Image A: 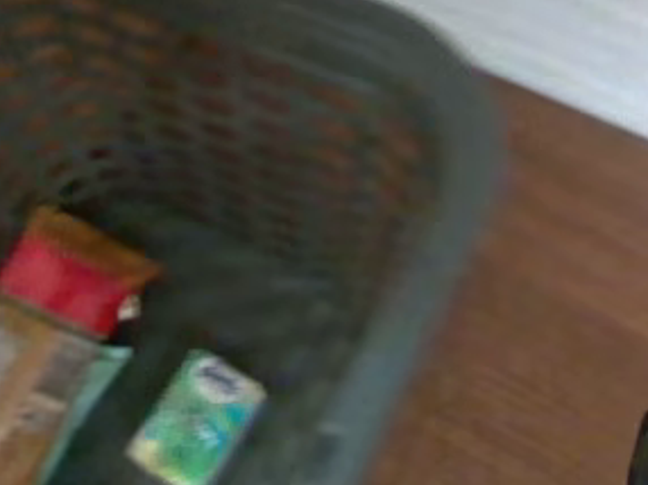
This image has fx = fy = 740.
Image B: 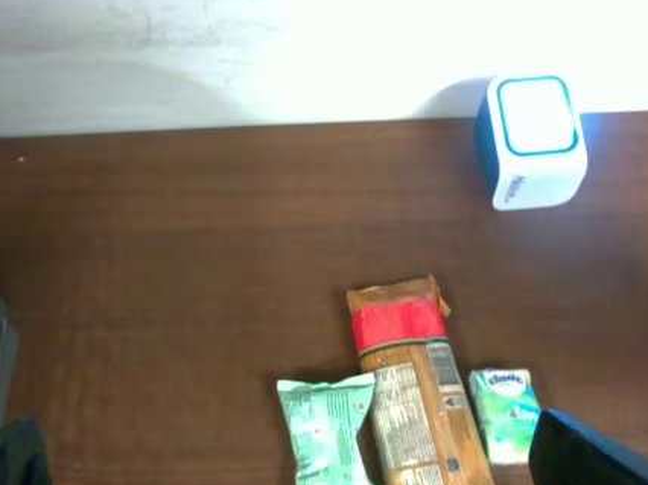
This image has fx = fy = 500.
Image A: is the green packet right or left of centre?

left

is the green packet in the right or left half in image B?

right

